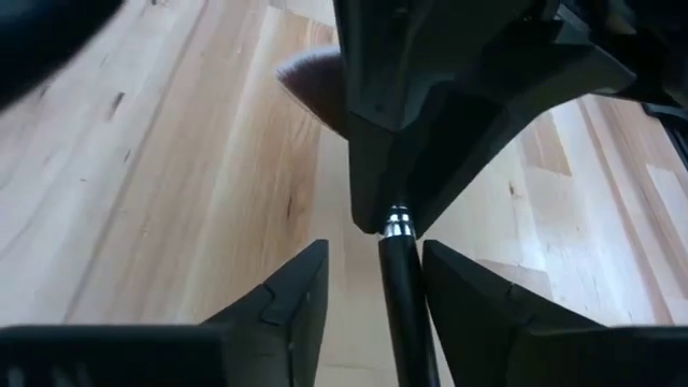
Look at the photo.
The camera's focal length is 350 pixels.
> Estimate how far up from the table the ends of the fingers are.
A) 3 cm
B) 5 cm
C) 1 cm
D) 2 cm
B
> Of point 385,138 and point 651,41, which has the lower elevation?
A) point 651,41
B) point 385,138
B
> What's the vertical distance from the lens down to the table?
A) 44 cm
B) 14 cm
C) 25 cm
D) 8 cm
B
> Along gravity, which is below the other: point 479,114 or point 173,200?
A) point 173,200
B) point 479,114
A
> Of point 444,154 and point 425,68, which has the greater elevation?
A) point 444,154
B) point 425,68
B
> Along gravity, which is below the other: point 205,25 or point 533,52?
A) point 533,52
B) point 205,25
B
